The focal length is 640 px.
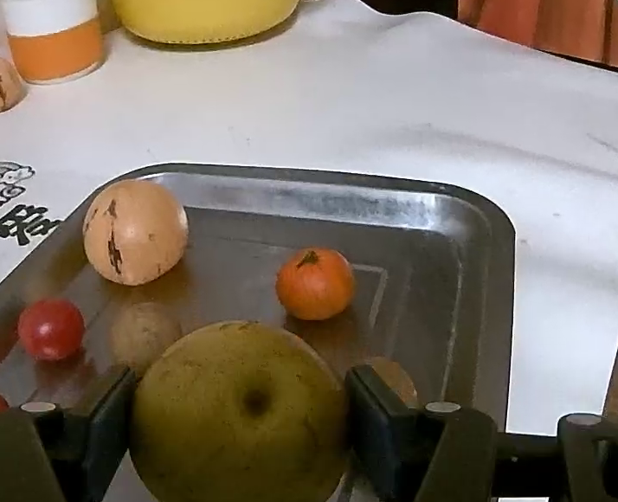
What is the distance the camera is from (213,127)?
0.40 m

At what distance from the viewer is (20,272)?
0.858 feet

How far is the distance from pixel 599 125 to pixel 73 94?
38.3cm

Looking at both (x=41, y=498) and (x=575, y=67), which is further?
(x=575, y=67)

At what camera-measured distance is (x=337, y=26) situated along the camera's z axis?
0.57 meters

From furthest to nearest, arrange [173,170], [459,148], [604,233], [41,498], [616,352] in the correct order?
[459,148] → [173,170] → [604,233] → [616,352] → [41,498]

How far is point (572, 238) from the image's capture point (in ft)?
0.96

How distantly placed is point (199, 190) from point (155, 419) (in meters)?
0.21

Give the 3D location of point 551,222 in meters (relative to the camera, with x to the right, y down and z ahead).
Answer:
(0.121, -0.013, 0.306)

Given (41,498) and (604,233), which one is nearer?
(41,498)

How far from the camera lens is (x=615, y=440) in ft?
0.28

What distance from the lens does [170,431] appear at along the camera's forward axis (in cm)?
11.7

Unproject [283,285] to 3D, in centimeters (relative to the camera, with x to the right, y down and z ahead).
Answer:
(-1.0, 1.3, 24.4)

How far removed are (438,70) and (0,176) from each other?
1.068 ft

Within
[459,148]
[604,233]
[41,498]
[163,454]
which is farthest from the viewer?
[459,148]

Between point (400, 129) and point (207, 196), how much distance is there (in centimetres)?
14.0

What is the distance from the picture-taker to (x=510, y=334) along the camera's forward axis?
0.22 m

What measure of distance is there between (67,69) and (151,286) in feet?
0.94

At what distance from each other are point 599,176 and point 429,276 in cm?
13.9

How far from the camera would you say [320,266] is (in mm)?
241

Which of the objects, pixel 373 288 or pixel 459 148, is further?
pixel 459 148

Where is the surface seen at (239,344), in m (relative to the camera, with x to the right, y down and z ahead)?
(-0.013, 0.018, 0.123)

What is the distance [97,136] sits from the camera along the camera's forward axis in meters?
0.40
